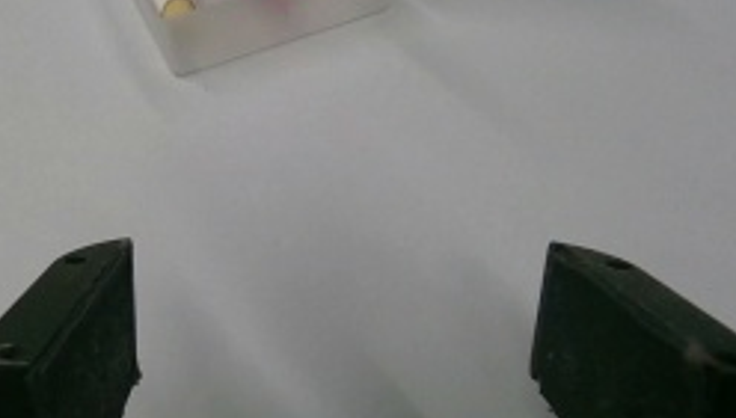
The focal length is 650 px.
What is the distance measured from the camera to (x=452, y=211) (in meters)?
0.152

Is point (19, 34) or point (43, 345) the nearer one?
point (43, 345)

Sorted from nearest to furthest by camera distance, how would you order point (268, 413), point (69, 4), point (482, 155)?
point (268, 413) < point (482, 155) < point (69, 4)

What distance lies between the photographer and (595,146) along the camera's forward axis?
167 mm

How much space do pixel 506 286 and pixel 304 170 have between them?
0.175ft

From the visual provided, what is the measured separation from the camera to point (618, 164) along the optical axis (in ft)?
0.539

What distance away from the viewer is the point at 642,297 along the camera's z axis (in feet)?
0.273

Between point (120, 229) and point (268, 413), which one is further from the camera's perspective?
point (120, 229)

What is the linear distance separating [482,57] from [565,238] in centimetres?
6.0

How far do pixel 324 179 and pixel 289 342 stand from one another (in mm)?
43

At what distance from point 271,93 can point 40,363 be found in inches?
4.69

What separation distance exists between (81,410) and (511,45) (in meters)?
0.154

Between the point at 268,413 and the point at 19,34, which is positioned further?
the point at 19,34

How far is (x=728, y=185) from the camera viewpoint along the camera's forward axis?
163 millimetres

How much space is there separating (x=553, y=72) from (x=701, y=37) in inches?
1.79

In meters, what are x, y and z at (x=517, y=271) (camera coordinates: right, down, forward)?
(0.031, 0.014, 0.144)

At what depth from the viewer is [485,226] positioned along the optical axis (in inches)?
5.93

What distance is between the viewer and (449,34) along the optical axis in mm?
189

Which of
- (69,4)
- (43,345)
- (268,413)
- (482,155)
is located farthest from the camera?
(69,4)

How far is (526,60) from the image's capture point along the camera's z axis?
18.4 centimetres

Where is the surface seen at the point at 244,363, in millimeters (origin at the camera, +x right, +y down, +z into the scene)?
(-25, 31, 126)

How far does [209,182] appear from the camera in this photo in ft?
0.499

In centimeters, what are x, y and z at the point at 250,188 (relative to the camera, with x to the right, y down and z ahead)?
(-2.8, -0.5, 15.2)
